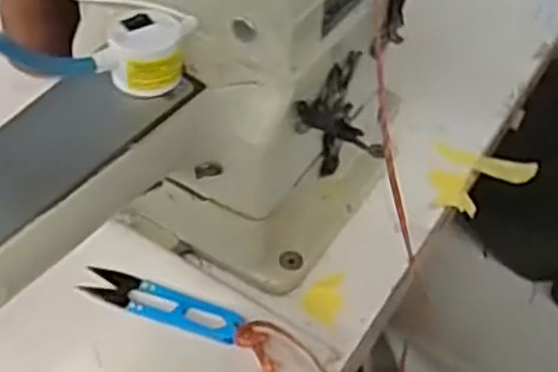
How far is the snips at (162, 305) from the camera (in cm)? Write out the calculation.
Opposite edges: (87, 268), (247, 322)
Physical span ≈ 10.0 cm
Span in the image = √((247 − 87)² + (322 − 268)²) = 169 px
Focal length ≈ 810 px
Depth = focal length × physical span ÷ span in the image = 810 × 10.0 ÷ 169 = 47.9 cm
